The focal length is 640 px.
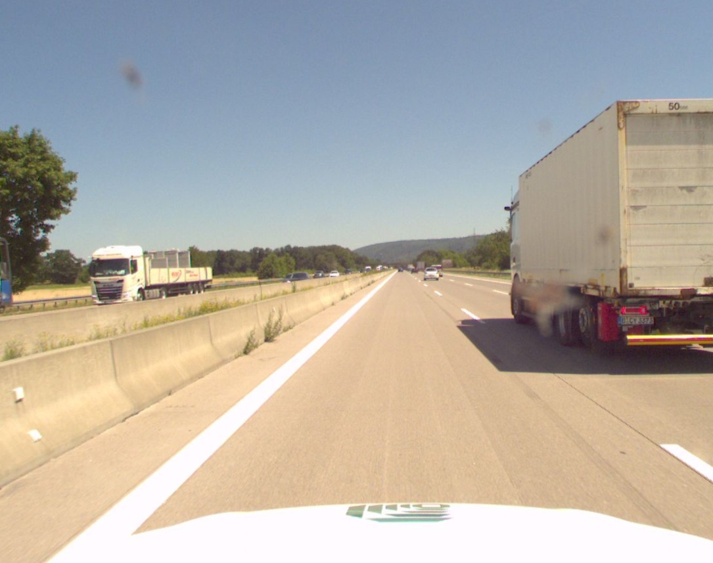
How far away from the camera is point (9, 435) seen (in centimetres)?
512

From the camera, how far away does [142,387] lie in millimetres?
7521

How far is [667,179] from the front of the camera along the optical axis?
25.0ft

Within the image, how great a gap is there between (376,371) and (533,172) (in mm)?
7144

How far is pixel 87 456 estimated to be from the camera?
5442 millimetres

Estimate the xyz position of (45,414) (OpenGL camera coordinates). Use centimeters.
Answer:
(-263, -112, -563)

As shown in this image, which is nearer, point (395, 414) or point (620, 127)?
point (395, 414)

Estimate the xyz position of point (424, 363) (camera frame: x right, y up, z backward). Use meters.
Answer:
(1.12, -1.28, -10.12)

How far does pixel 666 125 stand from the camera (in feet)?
24.9

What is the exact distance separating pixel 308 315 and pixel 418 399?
12.8m

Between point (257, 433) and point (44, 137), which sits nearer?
point (257, 433)

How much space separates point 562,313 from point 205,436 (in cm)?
846

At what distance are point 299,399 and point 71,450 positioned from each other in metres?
2.63

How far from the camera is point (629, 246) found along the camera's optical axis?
836 centimetres

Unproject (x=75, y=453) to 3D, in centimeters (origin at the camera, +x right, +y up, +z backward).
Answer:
(-231, -141, -550)

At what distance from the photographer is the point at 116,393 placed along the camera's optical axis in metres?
6.90

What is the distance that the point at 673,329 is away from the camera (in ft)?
26.2

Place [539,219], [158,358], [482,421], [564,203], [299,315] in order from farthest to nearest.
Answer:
[299,315], [539,219], [564,203], [158,358], [482,421]

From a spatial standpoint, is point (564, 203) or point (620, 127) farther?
point (564, 203)

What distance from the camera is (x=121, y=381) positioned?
285 inches

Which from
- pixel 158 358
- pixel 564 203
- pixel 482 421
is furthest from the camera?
pixel 564 203

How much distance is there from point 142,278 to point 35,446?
3585cm

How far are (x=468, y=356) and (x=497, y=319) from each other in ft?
25.2
